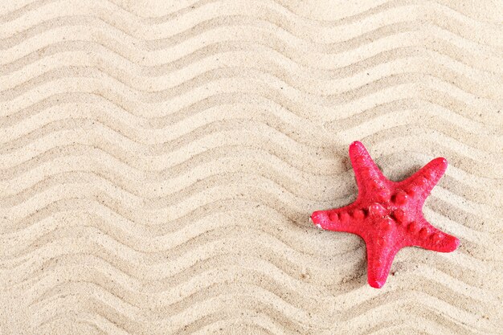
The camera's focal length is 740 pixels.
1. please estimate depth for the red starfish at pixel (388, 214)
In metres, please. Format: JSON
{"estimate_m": 0.486}
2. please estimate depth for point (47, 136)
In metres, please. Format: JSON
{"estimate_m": 0.529}
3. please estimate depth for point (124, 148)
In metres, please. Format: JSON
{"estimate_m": 0.529}
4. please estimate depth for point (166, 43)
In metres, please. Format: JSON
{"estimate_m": 0.535}
